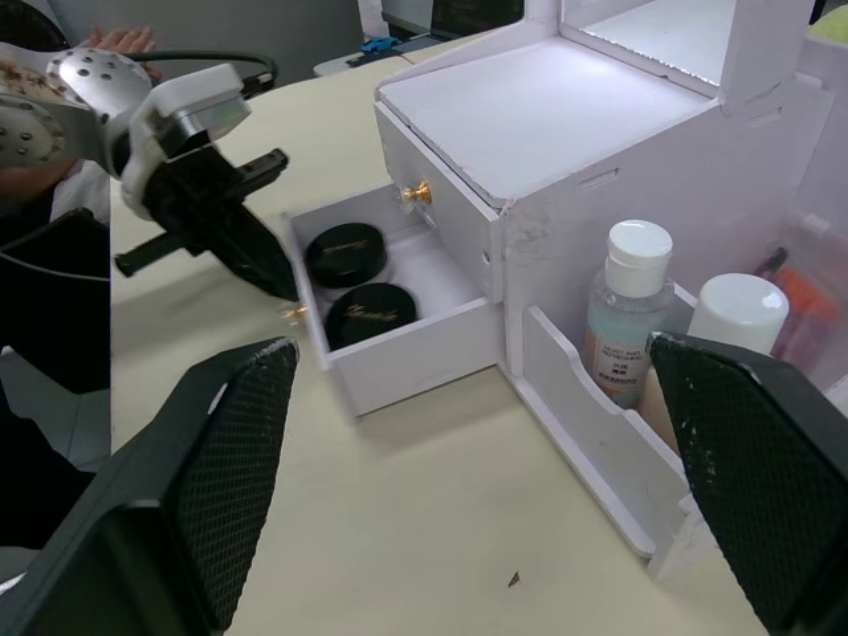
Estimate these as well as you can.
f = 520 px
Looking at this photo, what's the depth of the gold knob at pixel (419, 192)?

about 27.8 cm

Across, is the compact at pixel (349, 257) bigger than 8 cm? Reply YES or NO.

NO

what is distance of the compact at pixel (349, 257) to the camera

about 32.7 cm

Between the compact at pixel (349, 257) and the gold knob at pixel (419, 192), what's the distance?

about 7.2 cm

